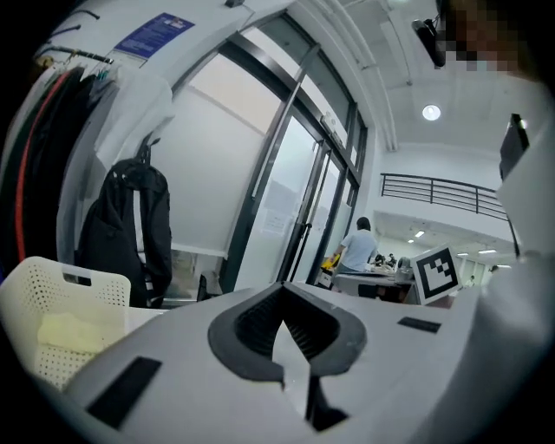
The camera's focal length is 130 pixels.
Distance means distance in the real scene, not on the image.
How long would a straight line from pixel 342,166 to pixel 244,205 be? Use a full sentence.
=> The real-world distance between pixel 342,166 and pixel 244,205 is approximately 2.06 m.
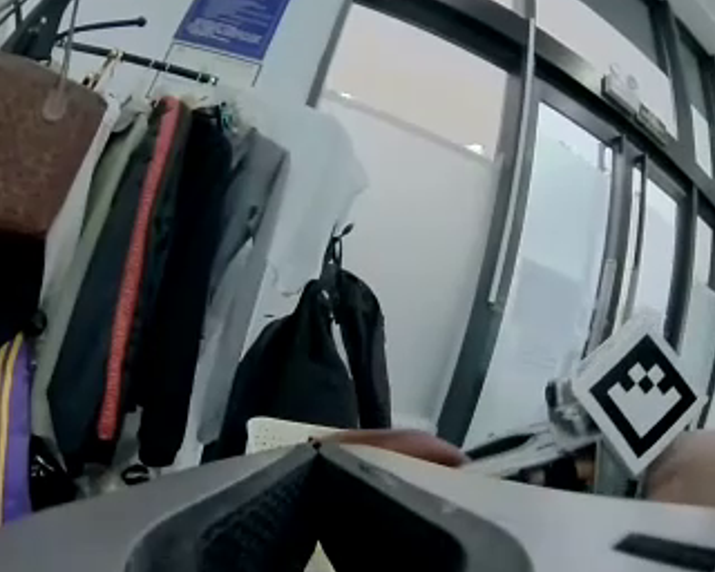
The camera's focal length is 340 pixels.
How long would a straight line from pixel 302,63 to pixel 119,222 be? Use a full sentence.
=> The real-world distance between pixel 302,63 and pixel 119,222 is approximately 0.75 m.
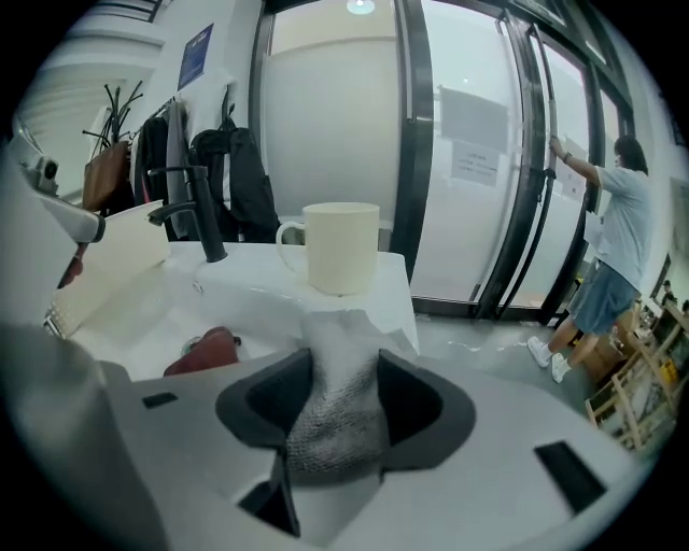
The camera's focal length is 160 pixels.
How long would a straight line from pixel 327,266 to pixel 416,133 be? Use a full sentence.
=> The real-world distance between pixel 327,266 and pixel 416,133 is approximately 0.92 m.
